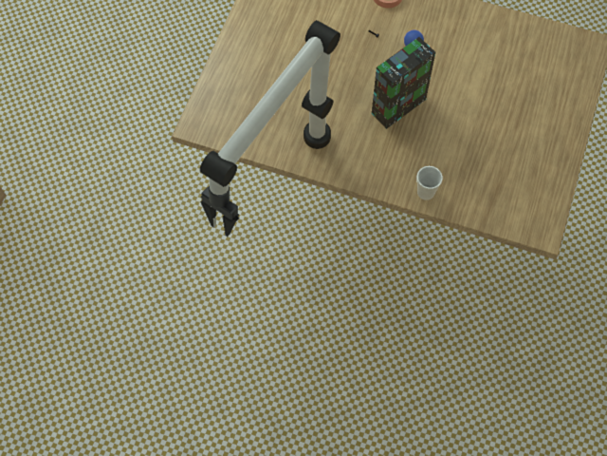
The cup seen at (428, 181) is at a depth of 7.9 ft.
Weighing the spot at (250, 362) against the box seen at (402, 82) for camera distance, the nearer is the box seen at (402, 82).
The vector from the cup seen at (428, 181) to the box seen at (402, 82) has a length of 0.9 ft.
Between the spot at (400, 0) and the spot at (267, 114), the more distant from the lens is the spot at (400, 0).
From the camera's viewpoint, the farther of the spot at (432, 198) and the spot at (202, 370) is the spot at (202, 370).
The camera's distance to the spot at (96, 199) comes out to 11.4 ft.
